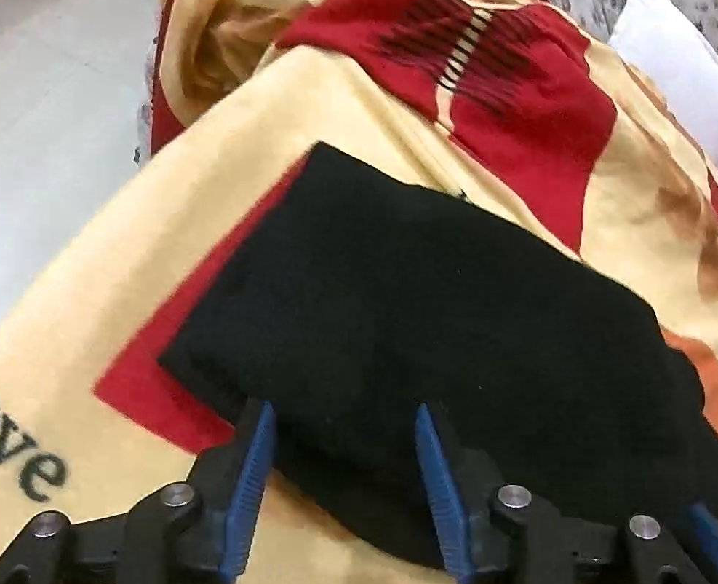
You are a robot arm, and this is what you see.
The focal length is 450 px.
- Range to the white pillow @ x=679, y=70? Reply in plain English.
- Along the camera's viewing axis, the white pillow @ x=679, y=70 is 59.0cm out.
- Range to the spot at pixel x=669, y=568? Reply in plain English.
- Along the camera's viewing axis, the spot at pixel x=669, y=568 is 5.3cm out.
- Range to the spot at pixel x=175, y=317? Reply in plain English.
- Along the camera's viewing axis, the spot at pixel x=175, y=317 is 14.9cm out.
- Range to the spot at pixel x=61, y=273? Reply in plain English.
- Along the camera's viewing axis, the spot at pixel x=61, y=273 is 13.6cm out.
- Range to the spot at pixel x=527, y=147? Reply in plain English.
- Along the camera's viewing axis, the spot at pixel x=527, y=147 is 28.6cm out.
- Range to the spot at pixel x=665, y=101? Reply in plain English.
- Along the camera's viewing axis, the spot at pixel x=665, y=101 is 60.1cm out.
